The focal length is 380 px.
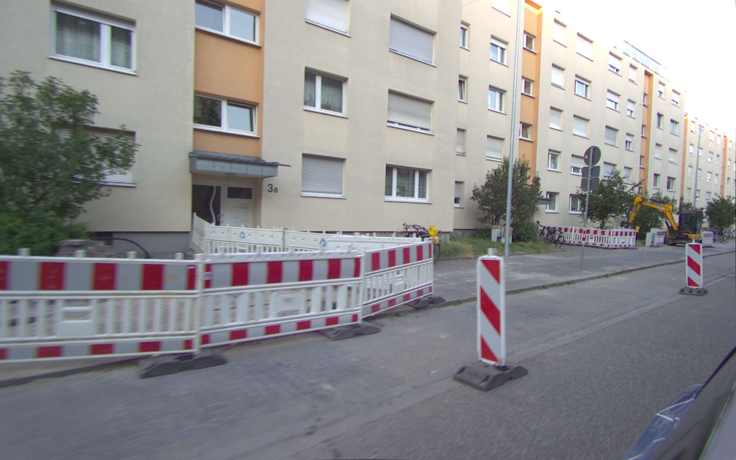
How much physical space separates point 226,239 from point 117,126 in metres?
4.16

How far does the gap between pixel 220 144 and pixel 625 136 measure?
33.2m

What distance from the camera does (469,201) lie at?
829 inches

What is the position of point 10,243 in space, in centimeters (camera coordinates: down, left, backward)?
(28, 568, -614)

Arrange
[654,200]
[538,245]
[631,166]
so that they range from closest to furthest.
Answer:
1. [538,245]
2. [654,200]
3. [631,166]

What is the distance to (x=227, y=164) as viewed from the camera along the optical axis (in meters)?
10.2

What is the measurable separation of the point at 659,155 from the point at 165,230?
42.3 m

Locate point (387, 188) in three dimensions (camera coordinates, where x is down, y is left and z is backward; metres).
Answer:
(-1.43, -0.98, -15.20)

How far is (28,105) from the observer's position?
704 cm

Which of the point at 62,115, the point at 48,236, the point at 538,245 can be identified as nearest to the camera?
the point at 48,236

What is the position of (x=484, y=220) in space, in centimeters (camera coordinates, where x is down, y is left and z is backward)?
(-26, -652, -2038)

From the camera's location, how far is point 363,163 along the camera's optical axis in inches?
549

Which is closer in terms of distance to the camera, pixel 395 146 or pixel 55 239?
pixel 55 239

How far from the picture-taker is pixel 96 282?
11.6ft

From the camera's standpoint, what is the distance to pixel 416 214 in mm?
15505

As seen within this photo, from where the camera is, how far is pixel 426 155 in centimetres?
1568

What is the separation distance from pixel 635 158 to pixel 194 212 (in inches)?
1413

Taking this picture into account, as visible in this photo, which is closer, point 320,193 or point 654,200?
point 320,193

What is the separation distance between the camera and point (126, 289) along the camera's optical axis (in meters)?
3.62

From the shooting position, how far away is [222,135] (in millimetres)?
11473

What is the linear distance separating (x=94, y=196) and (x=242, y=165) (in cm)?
344

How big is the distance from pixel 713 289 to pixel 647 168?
31879mm
